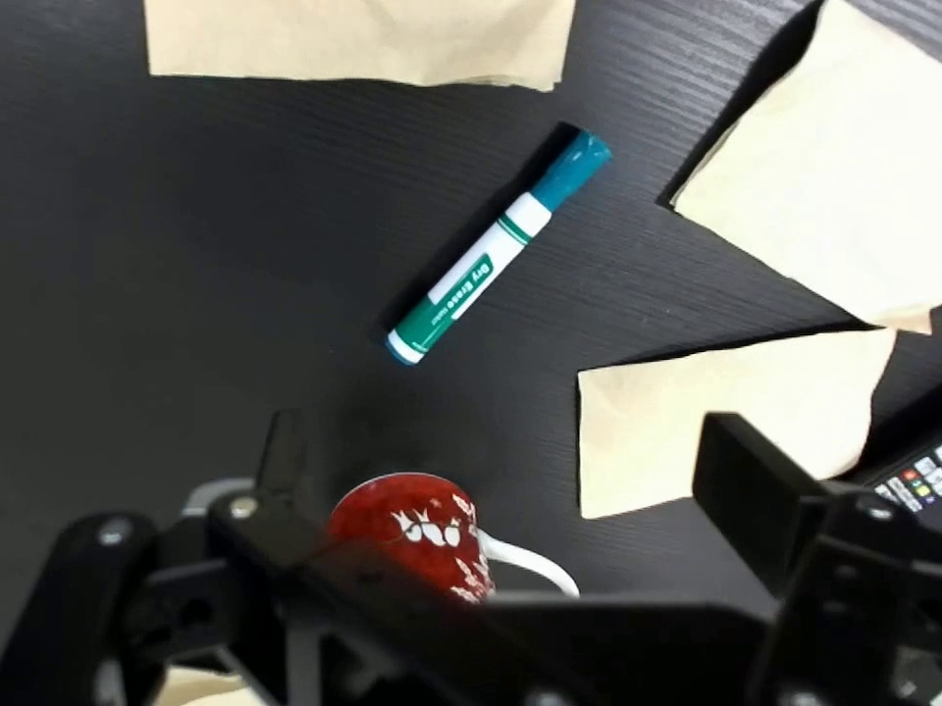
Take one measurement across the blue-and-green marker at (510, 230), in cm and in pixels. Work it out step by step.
True size ≈ 13.2 cm
Edge pixels: (394, 356), (597, 138)
Size in pixels = √((597 - 394)² + (356 - 138)²) = 298 px
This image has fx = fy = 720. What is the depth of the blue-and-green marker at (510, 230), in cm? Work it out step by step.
Distance = focal length · true size / size in pixels = 720 · 13.2 / 298 = 31.9 cm
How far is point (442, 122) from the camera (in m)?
0.313
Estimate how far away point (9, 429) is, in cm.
37.5
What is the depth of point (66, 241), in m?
0.326
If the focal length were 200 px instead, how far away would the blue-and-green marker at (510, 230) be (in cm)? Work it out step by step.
Distance = focal length · true size / size in pixels = 200 · 13.2 / 298 = 8.9 cm
